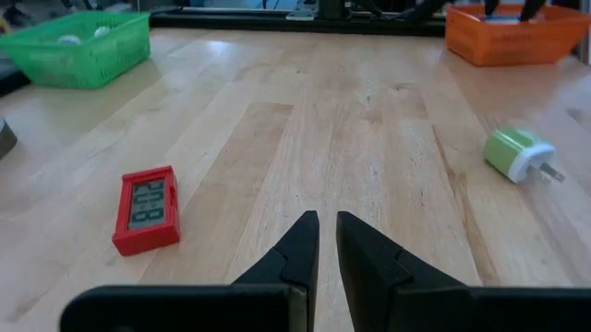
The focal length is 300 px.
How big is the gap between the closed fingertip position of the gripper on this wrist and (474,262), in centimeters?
11.4

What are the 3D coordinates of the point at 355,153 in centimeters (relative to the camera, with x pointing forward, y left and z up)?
(25.2, -4.8, 1.3)

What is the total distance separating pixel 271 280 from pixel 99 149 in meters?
0.27

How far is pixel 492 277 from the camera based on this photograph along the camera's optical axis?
16.2 centimetres

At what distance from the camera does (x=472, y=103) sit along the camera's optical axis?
12.50 inches

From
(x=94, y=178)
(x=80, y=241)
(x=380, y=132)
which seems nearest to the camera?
(x=80, y=241)

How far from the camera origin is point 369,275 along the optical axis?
0.07 meters

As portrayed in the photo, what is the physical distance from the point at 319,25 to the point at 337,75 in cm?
19.6

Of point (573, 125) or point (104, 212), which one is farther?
point (573, 125)

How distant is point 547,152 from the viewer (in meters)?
0.20

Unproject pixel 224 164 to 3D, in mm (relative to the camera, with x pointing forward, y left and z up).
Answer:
(244, 59, 4)

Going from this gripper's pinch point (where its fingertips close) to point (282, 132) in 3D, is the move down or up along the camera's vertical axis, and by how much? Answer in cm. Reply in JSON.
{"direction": "up", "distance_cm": 5.4}

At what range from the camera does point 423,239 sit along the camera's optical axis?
183 mm

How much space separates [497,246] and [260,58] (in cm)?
37.3

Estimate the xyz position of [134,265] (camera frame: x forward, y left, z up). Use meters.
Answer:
(0.171, 0.094, -0.055)

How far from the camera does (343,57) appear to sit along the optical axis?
43.2 cm

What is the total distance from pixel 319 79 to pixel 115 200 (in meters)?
0.26

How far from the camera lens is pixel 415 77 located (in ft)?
1.23

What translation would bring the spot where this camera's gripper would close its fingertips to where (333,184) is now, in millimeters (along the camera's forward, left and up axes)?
(113, -17, 7)

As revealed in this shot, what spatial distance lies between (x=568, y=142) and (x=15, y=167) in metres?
0.47

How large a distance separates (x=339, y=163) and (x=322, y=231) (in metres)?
0.07

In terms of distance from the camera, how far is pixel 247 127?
28.7 centimetres

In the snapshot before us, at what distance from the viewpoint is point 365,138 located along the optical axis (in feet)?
0.88

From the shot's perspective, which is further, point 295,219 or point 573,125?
point 573,125

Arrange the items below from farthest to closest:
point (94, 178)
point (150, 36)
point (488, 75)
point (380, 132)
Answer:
point (150, 36) > point (488, 75) > point (380, 132) > point (94, 178)

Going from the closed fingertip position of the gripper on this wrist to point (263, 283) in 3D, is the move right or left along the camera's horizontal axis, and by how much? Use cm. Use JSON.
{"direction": "left", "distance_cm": 1.7}
